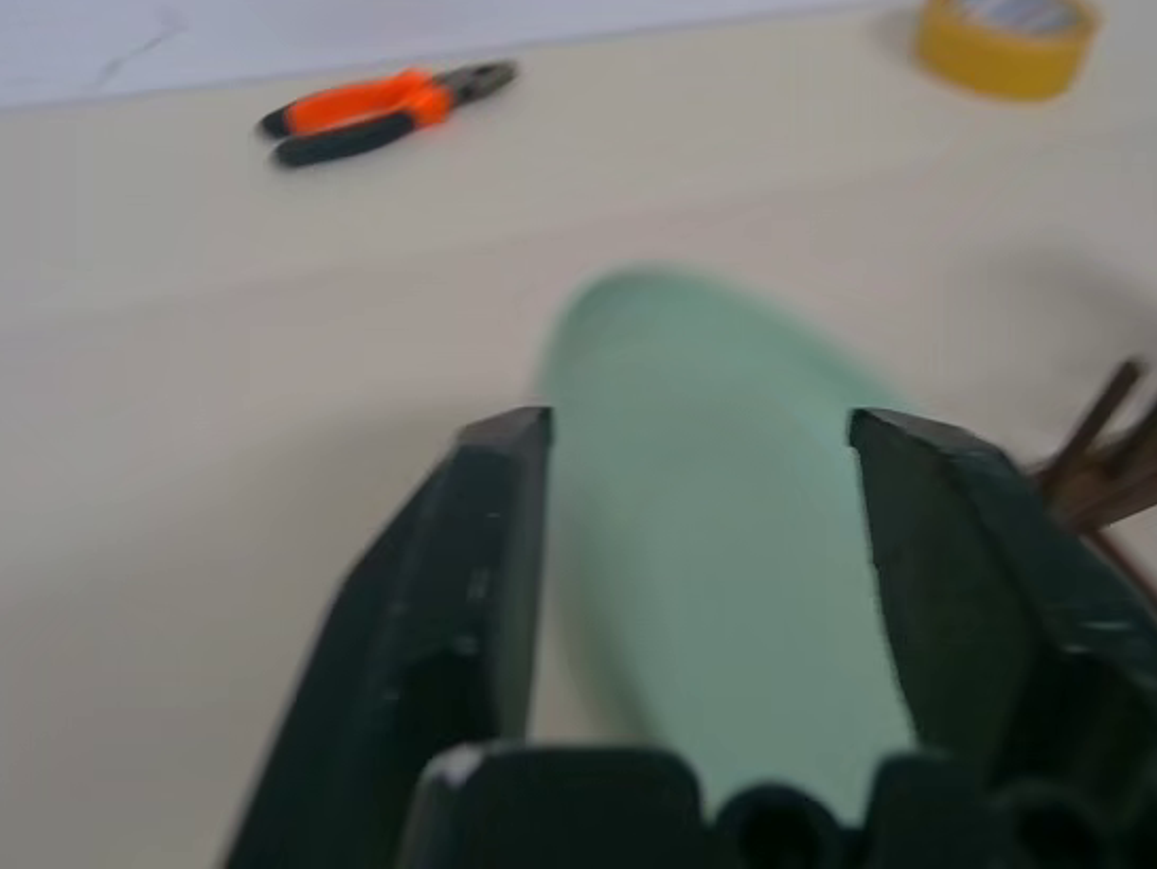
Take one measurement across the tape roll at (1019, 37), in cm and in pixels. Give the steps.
True size ~ 10.3 cm
Endpoints: (924, 6), (1083, 59)
Size in pixels = sqrt((1083 - 924)**2 + (59 - 6)**2) = 168 px
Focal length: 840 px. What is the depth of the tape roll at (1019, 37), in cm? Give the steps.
Depth = focal length * true size / size in pixels = 840 * 10.3 / 168 = 51.5 cm
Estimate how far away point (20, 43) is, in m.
0.445
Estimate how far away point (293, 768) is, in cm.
6.3
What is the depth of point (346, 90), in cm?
46.4
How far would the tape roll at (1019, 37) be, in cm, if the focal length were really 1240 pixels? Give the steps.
Depth = focal length * true size / size in pixels = 1240 * 10.3 / 168 = 76.0 cm
